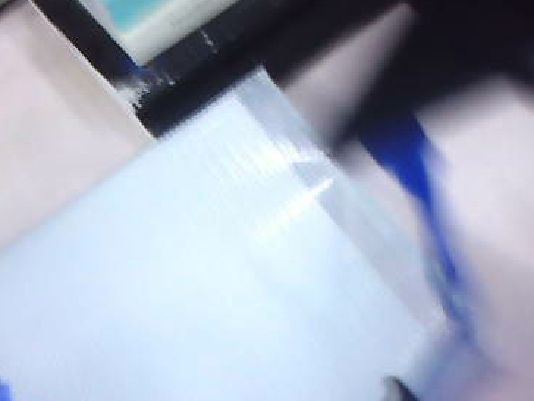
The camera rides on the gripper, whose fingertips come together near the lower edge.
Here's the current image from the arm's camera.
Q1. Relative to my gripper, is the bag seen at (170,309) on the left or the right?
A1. Left.

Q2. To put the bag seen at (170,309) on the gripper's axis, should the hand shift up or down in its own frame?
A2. Down.

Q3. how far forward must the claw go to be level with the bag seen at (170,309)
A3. Approx. 0.178 metres.

